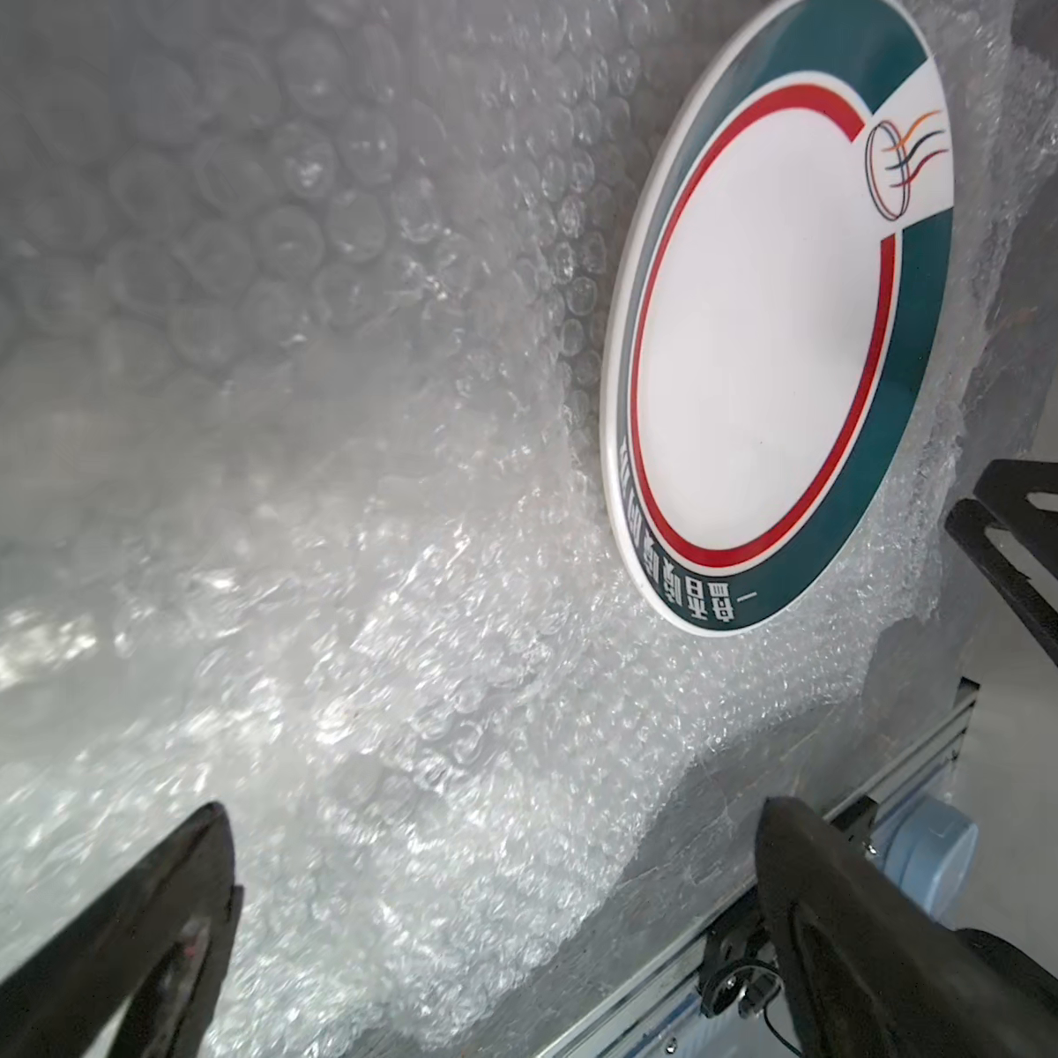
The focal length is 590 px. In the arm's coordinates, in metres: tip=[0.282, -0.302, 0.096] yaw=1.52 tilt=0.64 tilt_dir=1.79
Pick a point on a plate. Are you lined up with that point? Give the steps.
Plate: at (788, 240)
Going straight down, the gripper lands at: (332, 650)
Error right in the picture ≈ 0.173 m
Error up in the picture ≈ 0.101 m
Picture right, in the arm's axes = (cos(yaw), sin(yaw)) = (cos(1.52), sin(1.52)) = (0.051, 0.999)
Picture up, in the arm's axes = (-sin(yaw), cos(yaw)) = (-0.999, 0.051)
Move = error right · picture right + error up · picture up = 0.173 · (0.051, 0.999) + 0.101 · (-0.999, 0.051) = (-0.092, 0.178) m
Goal = tip + move = (0.282, -0.302) + (-0.092, 0.178) = (0.190, -0.124) m
Length of the move = √((-0.092)² + 0.178²) = 0.200 m
Lined up (within 0.02 m)? 0.200 ≥ 0.02, so no
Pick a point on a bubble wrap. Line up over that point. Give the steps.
Bubble wrap: at (136, 295)
Going straight down, the gripper lands at: (332, 650)
Error right in the picture ≈ -0.031 m
Error up in the picture ≈ 0.081 m
Picture right, in the arm's axes = (cos(yaw), sin(yaw)) = (cos(1.52), sin(1.52)) = (0.051, 0.999)
Picture up, in the arm's axes = (-sin(yaw), cos(yaw)) = (-0.999, 0.051)
Move = error right · picture right + error up · picture up = -0.031 · (0.051, 0.999) + 0.081 · (-0.999, 0.051) = (-0.083, -0.027) m
Goal = tip + move = (0.282, -0.302) + (-0.083, -0.027) = (0.199, -0.329) m
Length of the move = √((-0.083)² + (-0.027)²) = 0.087 m
Lined up before the move (within 0.02 m)? 0.087 ≥ 0.02, so no
